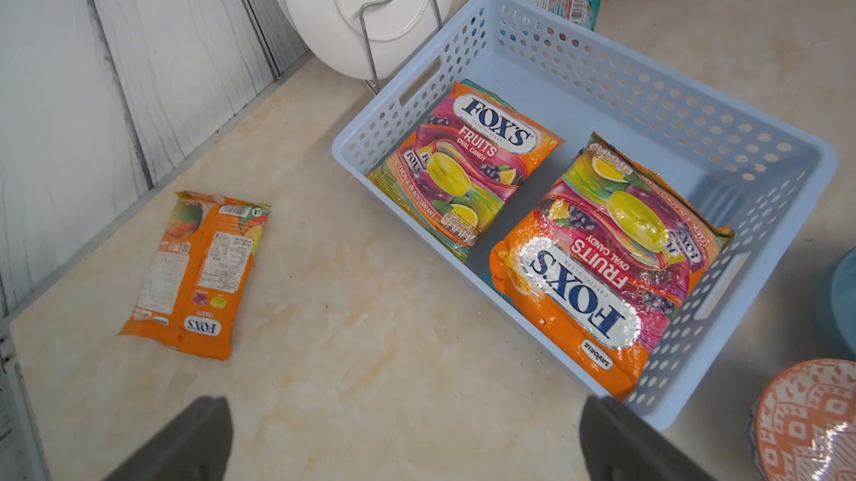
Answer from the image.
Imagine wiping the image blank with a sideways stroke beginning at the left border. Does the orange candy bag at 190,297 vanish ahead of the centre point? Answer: yes
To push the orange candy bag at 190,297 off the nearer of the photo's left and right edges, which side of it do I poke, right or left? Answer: right
